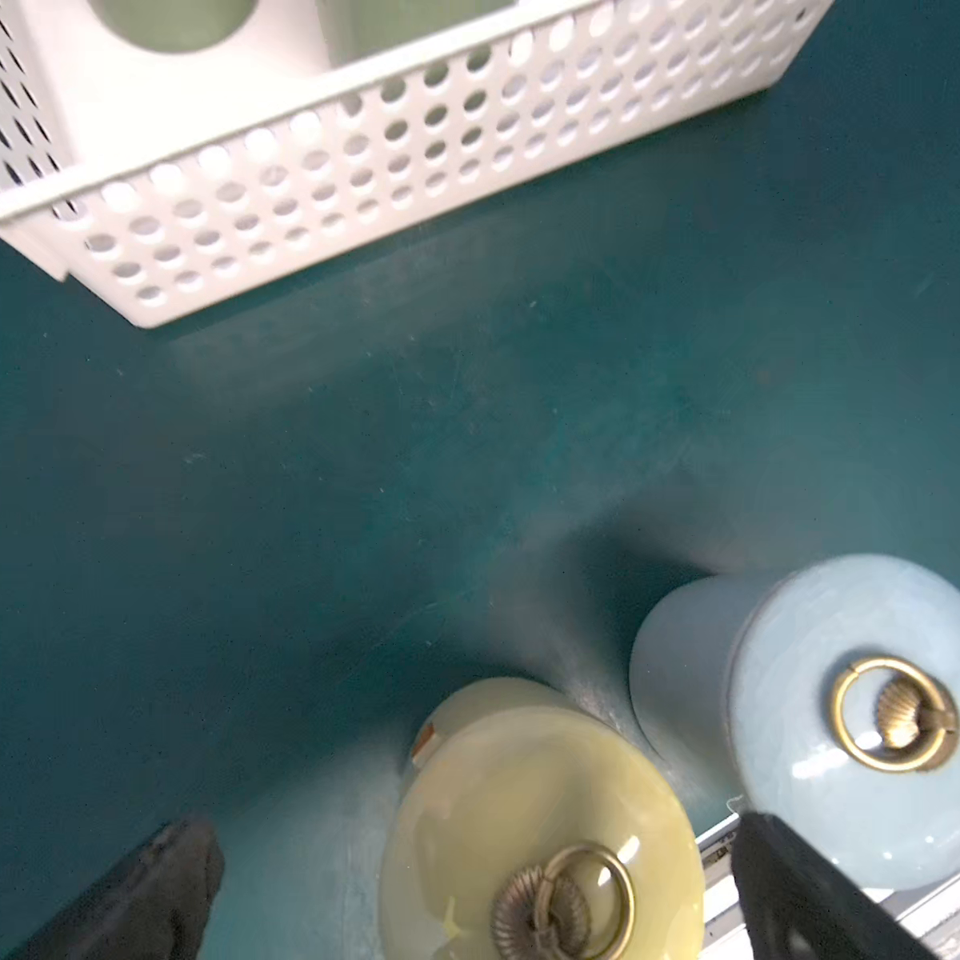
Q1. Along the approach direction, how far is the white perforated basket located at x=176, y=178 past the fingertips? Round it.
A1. Projected onto the approach axis, the distance from the fingertips to the white perforated basket located at x=176, y=178 comes to 12 centimetres.

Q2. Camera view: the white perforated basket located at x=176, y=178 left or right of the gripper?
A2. With the gripper as reference, the white perforated basket located at x=176, y=178 sits to the left.

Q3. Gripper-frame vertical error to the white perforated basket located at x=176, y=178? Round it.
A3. The TCP, moving up or down in the tool frame to center on the white perforated basket located at x=176, y=178, needs to go 10 centimetres up.

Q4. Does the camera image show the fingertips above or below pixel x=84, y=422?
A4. The fingertips appear below pixel x=84, y=422 in the camera image.

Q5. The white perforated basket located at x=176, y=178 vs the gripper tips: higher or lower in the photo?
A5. In the photo, the white perforated basket located at x=176, y=178 appears higher than the gripper tips.

